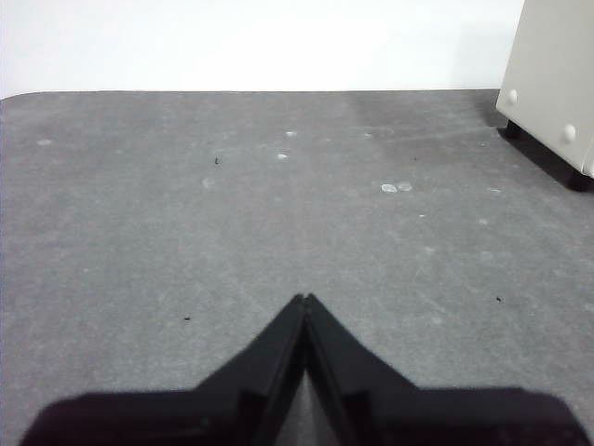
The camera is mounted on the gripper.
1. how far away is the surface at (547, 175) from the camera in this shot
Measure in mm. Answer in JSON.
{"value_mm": 466}
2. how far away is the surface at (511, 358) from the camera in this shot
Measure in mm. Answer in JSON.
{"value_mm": 260}
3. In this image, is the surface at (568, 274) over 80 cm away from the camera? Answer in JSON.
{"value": false}
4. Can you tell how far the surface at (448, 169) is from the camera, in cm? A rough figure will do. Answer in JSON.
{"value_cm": 48}
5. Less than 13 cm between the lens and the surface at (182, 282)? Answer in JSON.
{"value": false}
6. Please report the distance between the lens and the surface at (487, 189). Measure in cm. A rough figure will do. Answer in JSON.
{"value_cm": 44}
